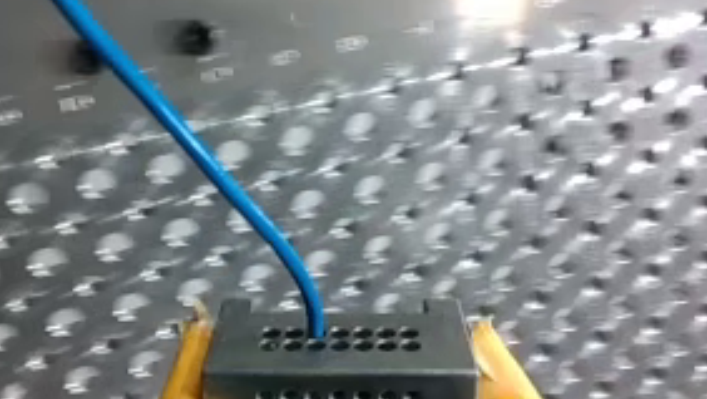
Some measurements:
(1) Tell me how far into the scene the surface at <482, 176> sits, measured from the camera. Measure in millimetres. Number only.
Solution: 241
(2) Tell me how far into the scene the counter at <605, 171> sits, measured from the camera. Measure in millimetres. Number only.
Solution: 249
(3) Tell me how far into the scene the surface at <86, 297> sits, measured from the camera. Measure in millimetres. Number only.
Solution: 228
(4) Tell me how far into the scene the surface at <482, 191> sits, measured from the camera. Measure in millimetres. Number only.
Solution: 243
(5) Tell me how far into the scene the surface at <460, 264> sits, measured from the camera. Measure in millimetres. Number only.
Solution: 248
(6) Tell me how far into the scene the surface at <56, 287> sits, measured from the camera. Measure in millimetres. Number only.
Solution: 225
